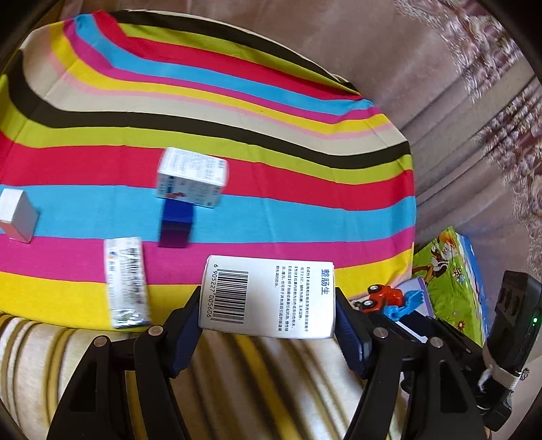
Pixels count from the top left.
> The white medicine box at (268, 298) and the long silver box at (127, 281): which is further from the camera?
The long silver box.
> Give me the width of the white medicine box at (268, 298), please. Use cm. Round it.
~4 centimeters.
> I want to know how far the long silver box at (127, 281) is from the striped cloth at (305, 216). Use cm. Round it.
~24 centimeters.
